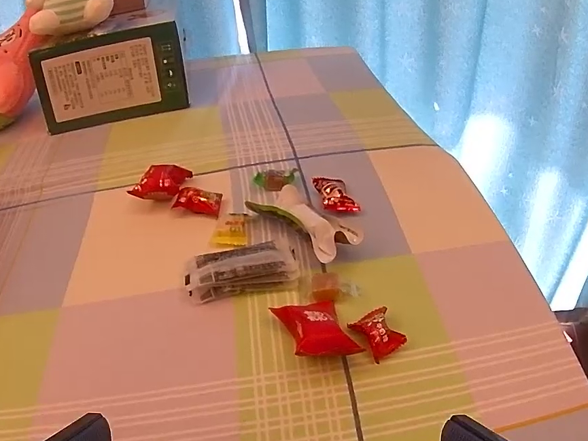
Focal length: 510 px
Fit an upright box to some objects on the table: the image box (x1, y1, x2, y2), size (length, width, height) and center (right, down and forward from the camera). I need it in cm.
- red candy packet: [270, 301, 364, 356], [5.7, 4.4, 2.9], [1.5, 7.4, 34.4] cm
- red candy packet: [348, 306, 408, 363], [3.2, 2.6, 1.9], [5.9, 7.8, 34.3] cm

